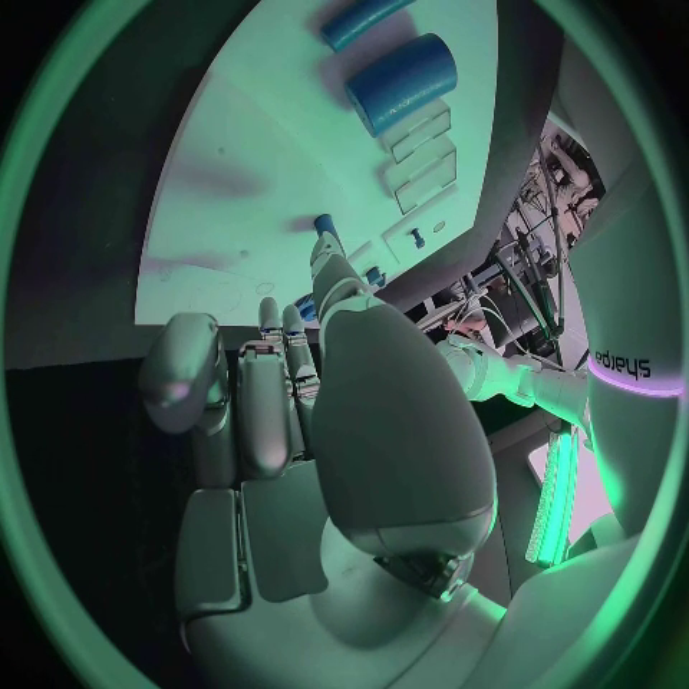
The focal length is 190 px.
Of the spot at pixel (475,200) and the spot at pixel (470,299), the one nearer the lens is the spot at pixel (475,200).
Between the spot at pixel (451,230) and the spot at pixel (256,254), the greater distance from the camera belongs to the spot at pixel (451,230).
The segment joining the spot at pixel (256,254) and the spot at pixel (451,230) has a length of 308 mm.
